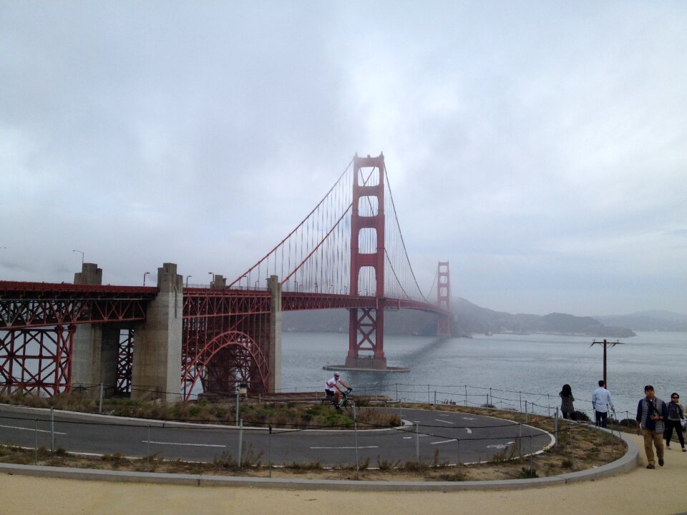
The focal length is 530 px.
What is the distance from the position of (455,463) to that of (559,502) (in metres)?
3.31

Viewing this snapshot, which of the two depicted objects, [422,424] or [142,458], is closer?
[142,458]

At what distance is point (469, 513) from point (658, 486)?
3.89 metres

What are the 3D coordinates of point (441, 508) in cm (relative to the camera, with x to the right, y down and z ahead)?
(142, 363, 762)

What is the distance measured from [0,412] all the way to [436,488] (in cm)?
1319

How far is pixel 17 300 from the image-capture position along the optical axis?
64.8ft

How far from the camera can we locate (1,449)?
10031 mm

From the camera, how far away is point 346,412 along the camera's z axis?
18938 mm

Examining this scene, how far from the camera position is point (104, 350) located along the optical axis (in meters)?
29.7

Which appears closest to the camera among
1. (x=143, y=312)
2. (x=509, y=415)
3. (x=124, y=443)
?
(x=124, y=443)

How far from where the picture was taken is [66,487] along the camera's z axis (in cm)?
796

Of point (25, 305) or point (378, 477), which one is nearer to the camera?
point (378, 477)

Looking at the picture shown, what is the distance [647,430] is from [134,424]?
12.5 m

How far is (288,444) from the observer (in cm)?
1276

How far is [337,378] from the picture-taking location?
62.6 feet

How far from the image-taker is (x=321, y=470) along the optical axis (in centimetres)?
976

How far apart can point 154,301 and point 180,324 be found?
2.21 meters

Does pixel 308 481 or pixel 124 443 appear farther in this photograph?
pixel 124 443

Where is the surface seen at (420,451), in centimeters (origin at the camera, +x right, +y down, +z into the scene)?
(183, 462, 1254)

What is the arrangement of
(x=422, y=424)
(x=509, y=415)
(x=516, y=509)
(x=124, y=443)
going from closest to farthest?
(x=516, y=509) < (x=124, y=443) < (x=422, y=424) < (x=509, y=415)

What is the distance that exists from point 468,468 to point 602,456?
11.0 feet

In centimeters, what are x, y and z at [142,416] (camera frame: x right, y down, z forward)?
(-589, 466, 1541)

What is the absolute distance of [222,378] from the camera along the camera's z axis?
44.7 m
